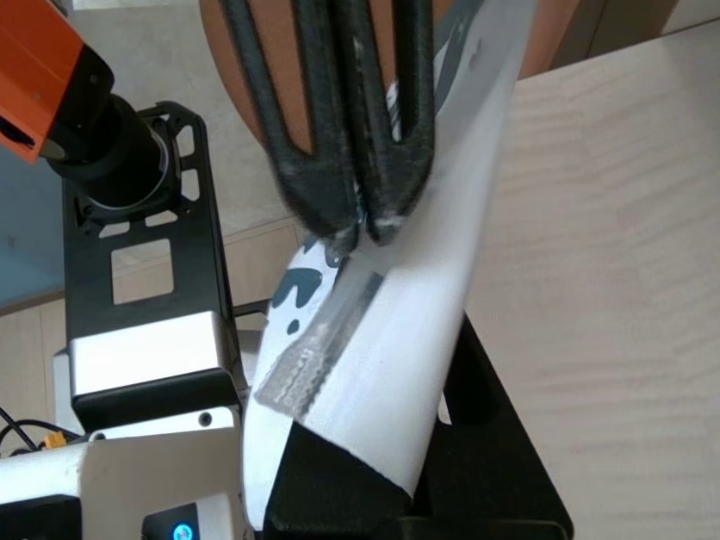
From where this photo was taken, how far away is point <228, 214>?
133.5 centimeters
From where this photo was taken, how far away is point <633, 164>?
30.7 centimeters
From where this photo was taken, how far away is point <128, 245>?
54.3 centimeters
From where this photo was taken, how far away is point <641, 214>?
30.1 centimeters
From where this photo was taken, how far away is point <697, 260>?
28.9 centimeters
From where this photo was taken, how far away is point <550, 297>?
29.7 centimeters
